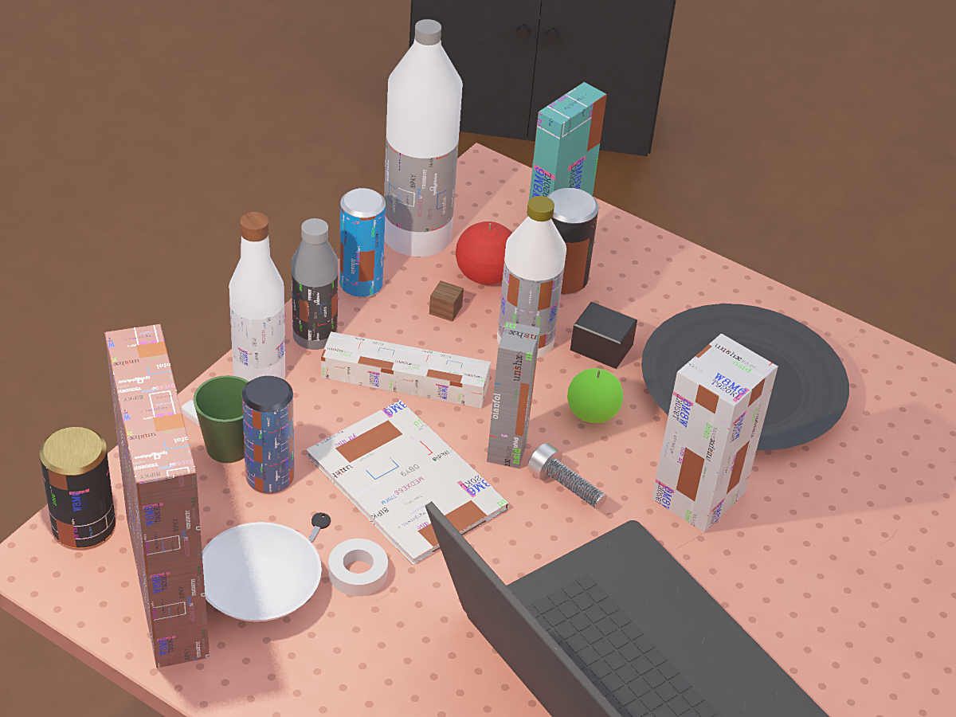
<question>The bowl at x=260, y=571 is how far from the camera (centimeters)? Digits only.</question>
<answer>178</answer>
<question>Report the depth value at the bottle at x=421, y=146. Report lengths in centimeters. Digits only.</question>
<answer>205</answer>
<question>From this vantage point, how far off is the surface at x=946, y=37 (centimeters)? Digits only.</question>
<answer>416</answer>
